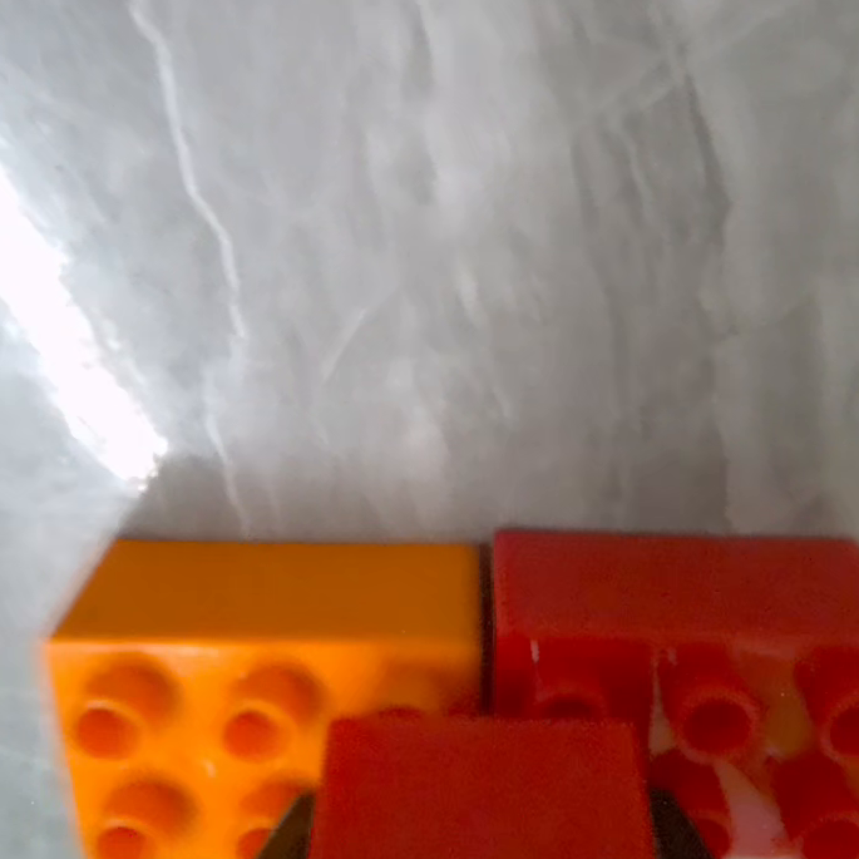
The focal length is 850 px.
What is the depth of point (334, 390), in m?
0.103
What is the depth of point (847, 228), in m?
0.097
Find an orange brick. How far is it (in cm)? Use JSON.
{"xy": [216, 651], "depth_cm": 9.4}
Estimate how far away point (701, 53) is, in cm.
9.0
